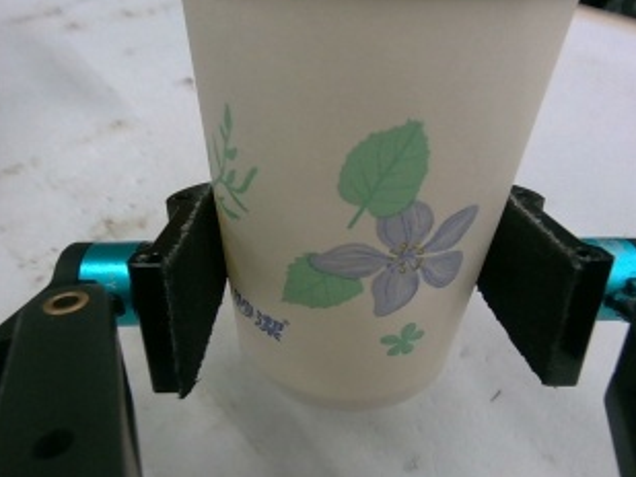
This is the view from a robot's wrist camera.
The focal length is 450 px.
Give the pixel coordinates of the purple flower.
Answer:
(402, 258)
